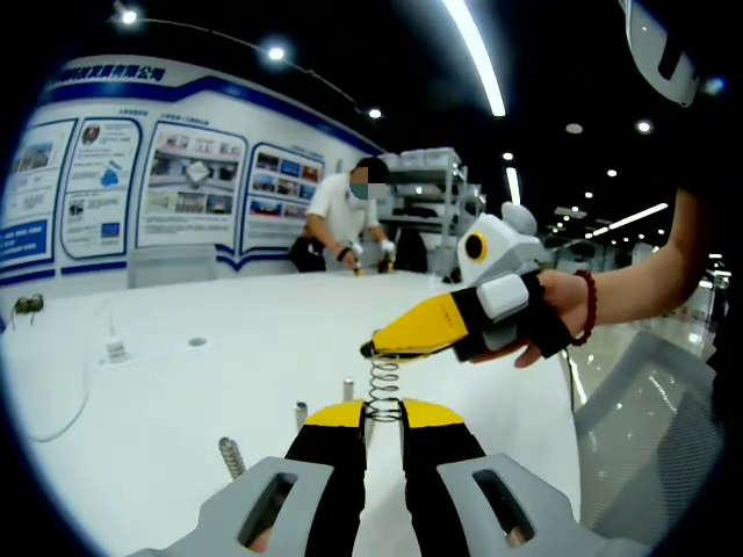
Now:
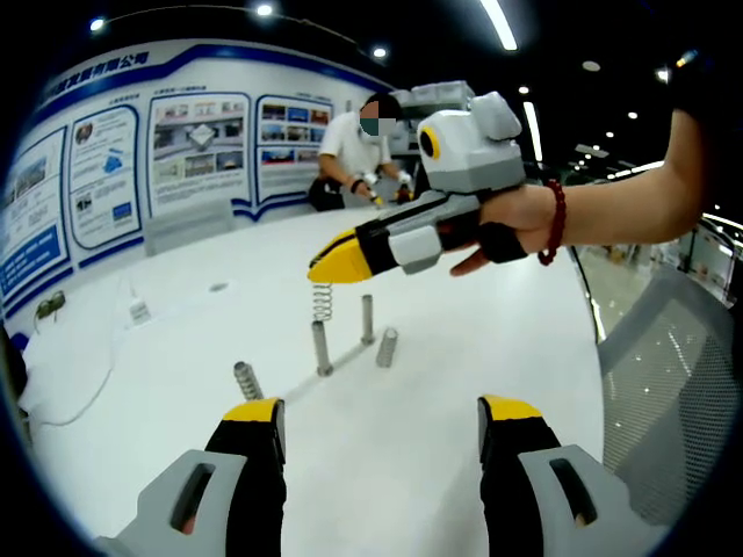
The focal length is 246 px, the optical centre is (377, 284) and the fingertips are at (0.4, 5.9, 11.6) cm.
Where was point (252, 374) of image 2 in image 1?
[237, 451]
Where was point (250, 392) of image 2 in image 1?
[235, 469]
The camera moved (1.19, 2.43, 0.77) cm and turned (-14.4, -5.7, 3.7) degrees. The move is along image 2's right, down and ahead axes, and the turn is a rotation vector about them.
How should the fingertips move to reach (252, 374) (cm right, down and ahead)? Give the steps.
Match in image 1: (237, 451)
Lens distortion: too large to triangulate
Depth ≈ 16.1 cm
Right of the camera ≈ -9.5 cm
Down from the camera ≈ 6.8 cm
Offset = (right, down, depth) - fingertips = (-9.5, 6.8, 16.1) - (0.4, 5.9, 11.6) = (-9.9, 0.9, 4.5) cm
If I closed now, would that point be between the fingertips? no
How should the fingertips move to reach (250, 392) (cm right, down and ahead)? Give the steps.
Match in image 1: (235, 469)
Lens distortion: too large to triangulate
Depth ≈ 15.7 cm
Right of the camera ≈ -9.7 cm
Down from the camera ≈ 8.3 cm
Offset = (right, down, depth) - fingertips = (-9.7, 8.3, 15.7) - (0.4, 5.9, 11.6) = (-10.1, 2.4, 4.1) cm
If I closed now, would that point be between the fingertips? no
